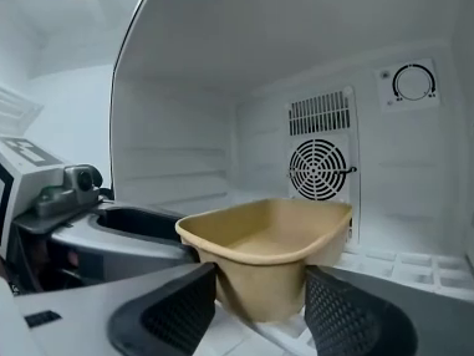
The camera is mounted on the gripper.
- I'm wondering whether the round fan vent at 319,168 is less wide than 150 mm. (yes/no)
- yes
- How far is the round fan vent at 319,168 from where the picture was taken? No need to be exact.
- about 237 mm
